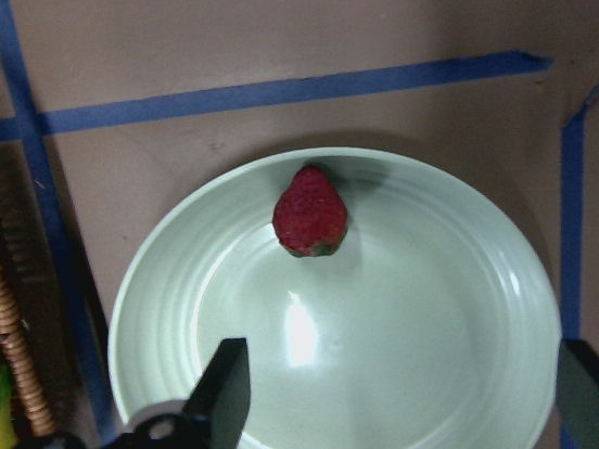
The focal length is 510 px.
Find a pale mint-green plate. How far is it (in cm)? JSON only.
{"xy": [413, 337], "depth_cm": 24.0}
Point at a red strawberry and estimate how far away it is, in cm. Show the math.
Position in the image: (309, 216)
Edge pixels: (289, 251), (332, 187)
Size in pixels = sqrt((332 - 289)^2 + (251 - 187)^2) = 77 px
Actual size: about 3.1 cm
Depth = focal length * actual size / size in pixels = 510 * 3.1 / 77 = 20.5 cm
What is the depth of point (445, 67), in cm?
21.5
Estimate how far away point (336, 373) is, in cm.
24.5
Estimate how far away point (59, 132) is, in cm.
22.2
